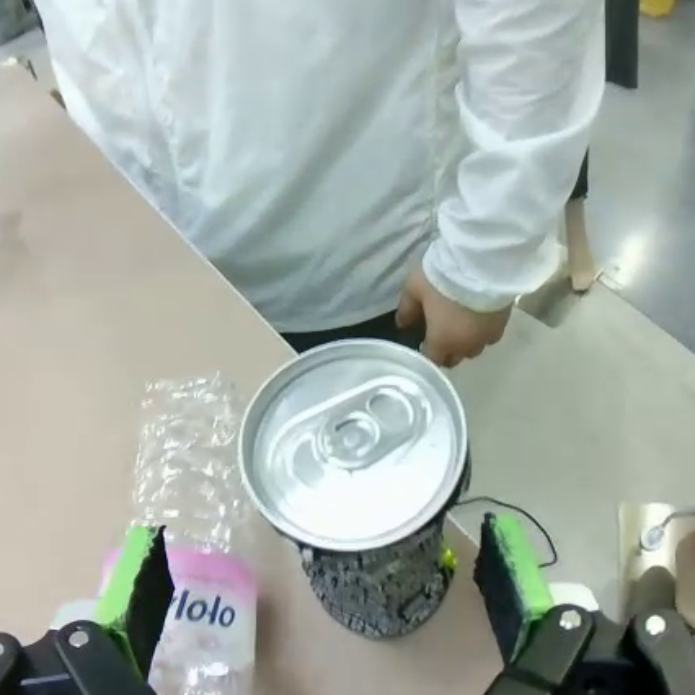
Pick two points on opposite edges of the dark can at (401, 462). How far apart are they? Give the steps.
Actual size: about 4.7 cm
Edge pixels: (289, 539), (466, 418)
Apparent size = sqrt((466 - 289)^2 + (539 - 418)^2) = 214 px
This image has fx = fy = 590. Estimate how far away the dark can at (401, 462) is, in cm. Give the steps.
Distance from the camera = focal length * actual size / apparent size = 590 * 4.7 / 214 = 13.0 cm
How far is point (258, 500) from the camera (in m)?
0.124
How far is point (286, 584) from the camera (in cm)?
21.7
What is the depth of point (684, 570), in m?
0.949
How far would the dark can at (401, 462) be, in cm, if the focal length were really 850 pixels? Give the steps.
Distance from the camera = focal length * actual size / apparent size = 850 * 4.7 / 214 = 18.7 cm
